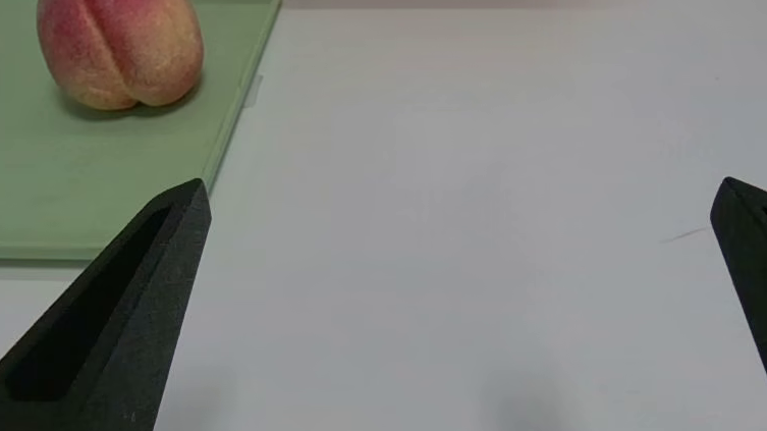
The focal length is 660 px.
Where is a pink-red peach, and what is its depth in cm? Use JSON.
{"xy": [118, 27], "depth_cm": 28.7}
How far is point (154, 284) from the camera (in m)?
0.093
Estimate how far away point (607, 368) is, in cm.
22.1
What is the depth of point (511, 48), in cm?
38.4
